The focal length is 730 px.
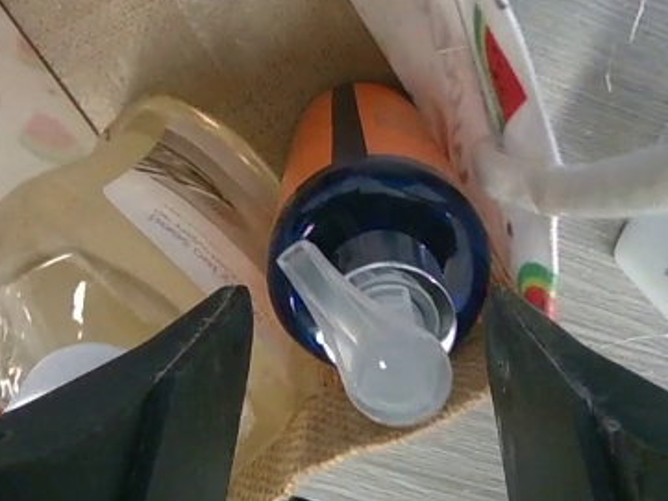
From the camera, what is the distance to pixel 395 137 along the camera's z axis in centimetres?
20.7

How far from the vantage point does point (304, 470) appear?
18.2 centimetres

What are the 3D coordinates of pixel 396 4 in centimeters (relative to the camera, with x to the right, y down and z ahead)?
(2.0, -8.0, 23.1)

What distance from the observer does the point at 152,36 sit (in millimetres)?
284

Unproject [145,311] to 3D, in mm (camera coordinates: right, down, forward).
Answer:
(-41, 13, 162)

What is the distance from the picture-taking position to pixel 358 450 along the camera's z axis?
0.176 metres

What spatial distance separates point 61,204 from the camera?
0.173 m

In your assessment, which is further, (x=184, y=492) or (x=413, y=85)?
(x=413, y=85)

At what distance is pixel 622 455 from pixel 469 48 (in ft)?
0.420

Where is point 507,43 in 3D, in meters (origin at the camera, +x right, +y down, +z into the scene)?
(0.036, -0.043, 0.146)

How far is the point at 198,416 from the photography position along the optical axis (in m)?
0.109

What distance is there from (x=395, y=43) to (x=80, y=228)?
14.2cm

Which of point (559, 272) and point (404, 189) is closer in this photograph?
point (404, 189)

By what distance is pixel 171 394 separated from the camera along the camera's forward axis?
96 millimetres

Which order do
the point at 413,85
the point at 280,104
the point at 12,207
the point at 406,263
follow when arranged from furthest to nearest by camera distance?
the point at 280,104
the point at 413,85
the point at 12,207
the point at 406,263

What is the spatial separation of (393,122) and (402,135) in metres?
0.016

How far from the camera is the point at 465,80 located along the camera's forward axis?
0.193 meters

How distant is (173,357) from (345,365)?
3.7cm

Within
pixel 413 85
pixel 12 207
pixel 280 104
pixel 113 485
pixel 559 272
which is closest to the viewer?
pixel 113 485

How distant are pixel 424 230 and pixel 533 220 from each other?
0.025 m

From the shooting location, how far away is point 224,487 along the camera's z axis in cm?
12.8

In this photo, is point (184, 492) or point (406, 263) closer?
point (184, 492)

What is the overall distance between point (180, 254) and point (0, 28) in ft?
0.476
